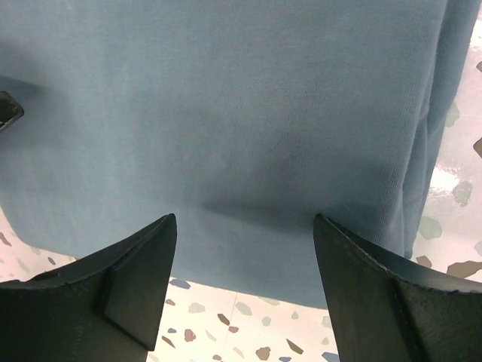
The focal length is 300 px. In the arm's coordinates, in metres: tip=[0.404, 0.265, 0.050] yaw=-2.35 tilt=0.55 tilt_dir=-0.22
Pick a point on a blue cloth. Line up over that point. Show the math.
Blue cloth: at (248, 117)
Going straight down, the gripper lands at: (250, 212)
Gap right in the picture ≈ 0.000 m
Gap up in the picture ≈ 0.050 m
Picture right, in the arm's axes = (cos(yaw), sin(yaw)) = (cos(-2.35), sin(-2.35)) = (-0.703, -0.711)
Picture up, in the arm's axes = (-sin(yaw), cos(yaw)) = (0.711, -0.703)
Move = gap right × picture right + gap up × picture up = 0.000 × (-0.703, -0.711) + 0.050 × (0.711, -0.703) = (0.036, -0.035) m
Target = tip + move = (0.404, 0.265) + (0.036, -0.035) = (0.440, 0.230) m
Distance to move = √(0.036² + (-0.035)²) = 0.050 m
Lined up already (within 0.02 m)? 0.050 ≥ 0.02, so no
